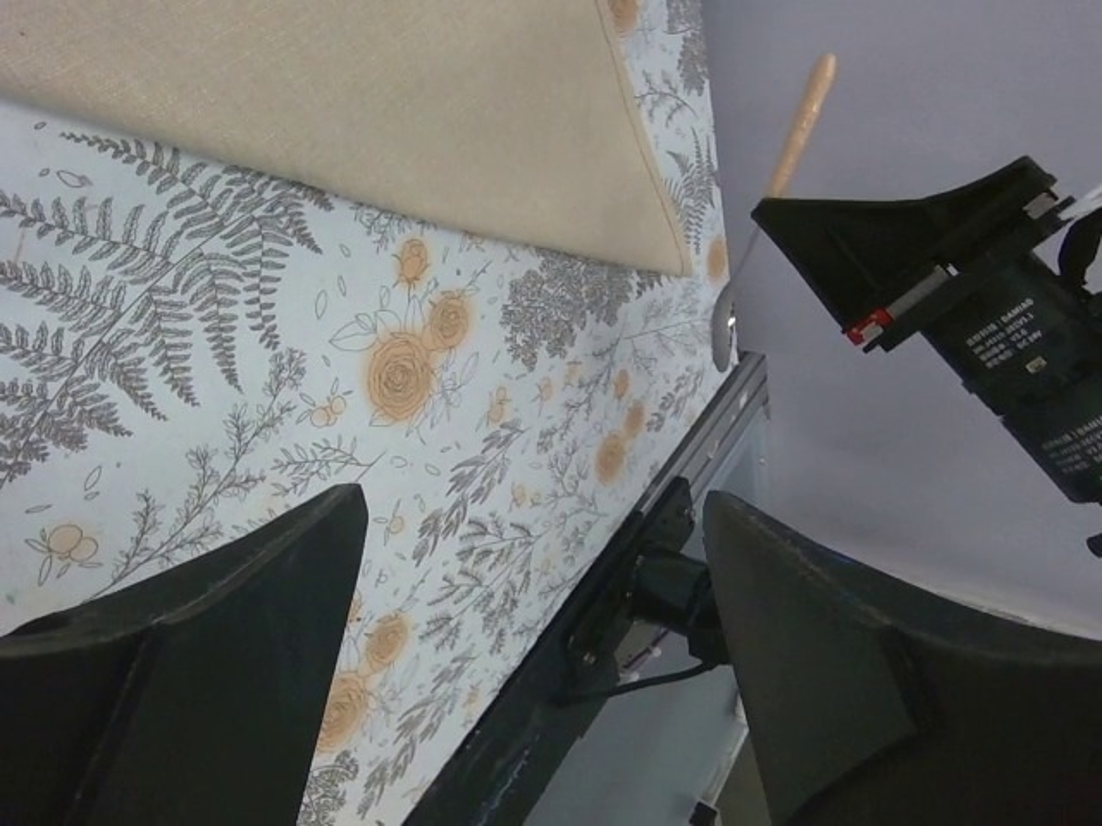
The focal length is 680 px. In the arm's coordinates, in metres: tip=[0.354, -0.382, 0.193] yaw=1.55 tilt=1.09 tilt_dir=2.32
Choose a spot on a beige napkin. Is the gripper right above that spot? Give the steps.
Beige napkin: pixel (476, 116)
Spot straight below the gripper: (167, 410)
Gap right in the image ≈ 0.158 m
Gap up in the image ≈ 0.126 m
Image right, in the arm's axes = (cos(yaw), sin(yaw)) = (cos(1.55), sin(1.55)) = (0.021, 1.000)
Image up, in the arm's axes = (-sin(yaw), cos(yaw)) = (-1.000, 0.021)
Move = gap right · image right + gap up · image up = 0.158 · (0.021, 1.000) + 0.126 · (-1.000, 0.021) = (-0.123, 0.161) m
Target = tip + move = (0.354, -0.382) + (-0.123, 0.161) = (0.231, -0.221) m
Distance to move = √((-0.123)² + 0.161²) = 0.203 m
Lined up (within 0.02 m)? 0.203 ≥ 0.02, so no
